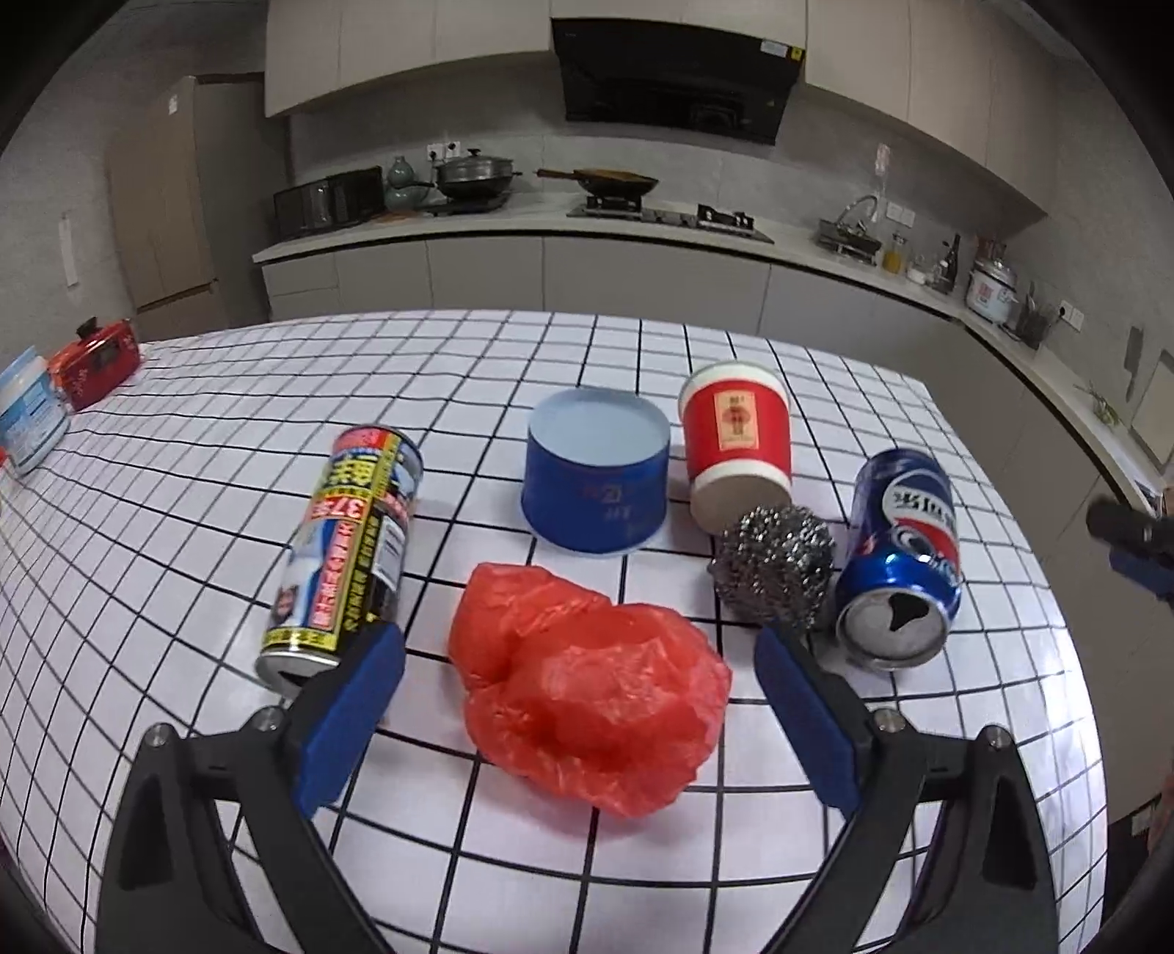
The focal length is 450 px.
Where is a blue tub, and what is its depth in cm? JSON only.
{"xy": [596, 479], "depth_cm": 19.5}
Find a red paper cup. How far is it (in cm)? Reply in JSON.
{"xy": [736, 448], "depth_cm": 20.0}
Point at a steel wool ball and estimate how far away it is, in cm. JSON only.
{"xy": [775, 563], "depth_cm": 16.1}
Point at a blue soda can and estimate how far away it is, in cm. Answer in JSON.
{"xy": [901, 558], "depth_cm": 14.2}
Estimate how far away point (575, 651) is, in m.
0.126
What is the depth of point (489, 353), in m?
0.374
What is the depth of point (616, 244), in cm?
127.8
